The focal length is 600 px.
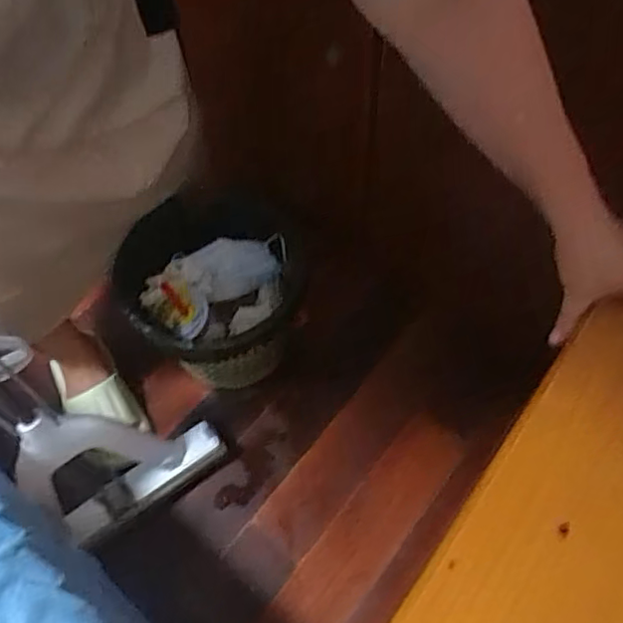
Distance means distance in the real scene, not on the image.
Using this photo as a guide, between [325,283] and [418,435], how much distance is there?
0.30m

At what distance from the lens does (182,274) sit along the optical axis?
947mm

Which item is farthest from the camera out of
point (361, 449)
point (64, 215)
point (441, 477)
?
point (361, 449)

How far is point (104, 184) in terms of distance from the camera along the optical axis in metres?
0.75

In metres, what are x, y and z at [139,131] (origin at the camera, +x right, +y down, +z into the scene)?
(-0.214, -0.224, 0.749)

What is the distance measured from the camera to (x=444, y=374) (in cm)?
88.0

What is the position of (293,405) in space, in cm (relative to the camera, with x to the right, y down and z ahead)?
(-3.1, 16.1, 102.8)

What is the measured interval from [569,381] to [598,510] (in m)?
0.16

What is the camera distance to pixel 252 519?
0.91 m

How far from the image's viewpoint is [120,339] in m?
1.08

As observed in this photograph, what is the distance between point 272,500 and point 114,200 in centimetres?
48.7

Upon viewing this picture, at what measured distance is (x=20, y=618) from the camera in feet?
1.78

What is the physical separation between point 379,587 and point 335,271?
49.5cm

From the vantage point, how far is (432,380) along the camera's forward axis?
89.6 cm

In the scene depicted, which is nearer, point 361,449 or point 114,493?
point 114,493

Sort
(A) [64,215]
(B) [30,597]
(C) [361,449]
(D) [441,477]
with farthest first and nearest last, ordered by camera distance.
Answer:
(C) [361,449] → (D) [441,477] → (A) [64,215] → (B) [30,597]

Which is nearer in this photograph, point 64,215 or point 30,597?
point 30,597

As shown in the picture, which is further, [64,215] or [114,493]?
[114,493]

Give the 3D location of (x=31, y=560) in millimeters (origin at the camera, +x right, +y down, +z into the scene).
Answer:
(-270, 240, 578)

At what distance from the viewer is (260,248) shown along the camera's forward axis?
0.94 m

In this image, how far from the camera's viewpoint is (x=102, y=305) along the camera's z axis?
1.08 m

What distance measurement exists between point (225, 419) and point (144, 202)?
0.43 metres

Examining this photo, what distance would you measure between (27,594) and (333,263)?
649 millimetres
